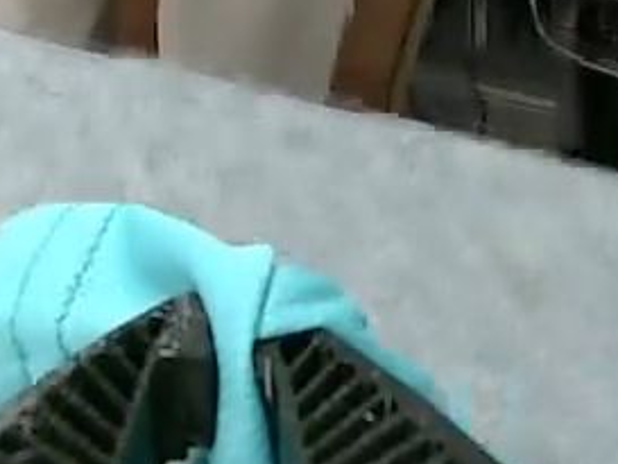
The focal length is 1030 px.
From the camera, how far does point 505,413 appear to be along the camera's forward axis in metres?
0.326

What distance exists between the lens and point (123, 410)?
107 millimetres

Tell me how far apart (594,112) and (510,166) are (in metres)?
0.787

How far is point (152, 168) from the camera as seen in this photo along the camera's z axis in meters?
0.379

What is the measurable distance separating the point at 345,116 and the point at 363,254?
0.072 metres

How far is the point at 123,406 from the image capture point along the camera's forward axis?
10.8 centimetres

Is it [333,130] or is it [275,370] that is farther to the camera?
[333,130]

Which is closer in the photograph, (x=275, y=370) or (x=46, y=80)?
(x=275, y=370)

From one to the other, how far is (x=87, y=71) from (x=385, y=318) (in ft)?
0.535

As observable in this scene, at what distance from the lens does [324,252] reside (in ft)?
1.185

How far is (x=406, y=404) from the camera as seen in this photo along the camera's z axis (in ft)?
0.347

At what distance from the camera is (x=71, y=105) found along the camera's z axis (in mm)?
398

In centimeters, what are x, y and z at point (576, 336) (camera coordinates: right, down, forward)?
(8.8, 3.4, 35.0)

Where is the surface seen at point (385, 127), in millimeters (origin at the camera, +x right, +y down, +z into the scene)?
(30, -41, 407)

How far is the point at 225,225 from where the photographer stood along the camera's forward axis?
36.5cm

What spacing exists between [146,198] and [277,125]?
2.52 inches

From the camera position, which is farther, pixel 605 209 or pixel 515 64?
pixel 515 64

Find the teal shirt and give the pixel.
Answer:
(75, 281)
